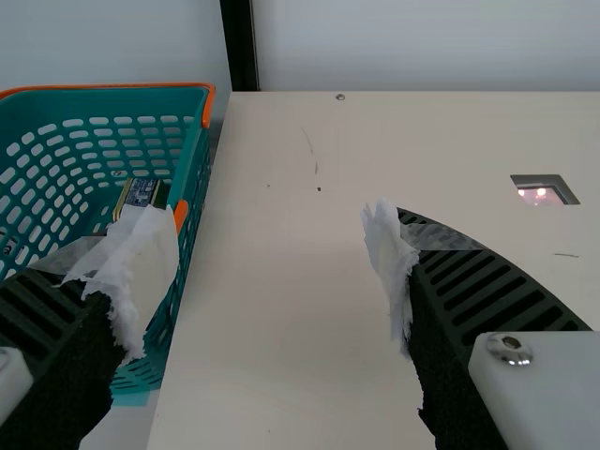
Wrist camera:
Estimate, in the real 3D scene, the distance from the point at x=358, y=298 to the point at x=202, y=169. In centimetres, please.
Around 21.9 cm.
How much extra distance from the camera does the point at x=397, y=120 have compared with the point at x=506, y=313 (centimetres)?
The point at x=397, y=120 is 43.1 cm farther back.
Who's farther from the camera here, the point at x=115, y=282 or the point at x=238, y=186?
The point at x=238, y=186, by depth.
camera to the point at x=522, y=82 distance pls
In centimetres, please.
It's roughly 60.5 cm from the lens.
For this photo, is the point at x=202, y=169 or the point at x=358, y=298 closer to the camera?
Looks like the point at x=358, y=298.
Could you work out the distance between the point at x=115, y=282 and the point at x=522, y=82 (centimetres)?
~70.6 cm
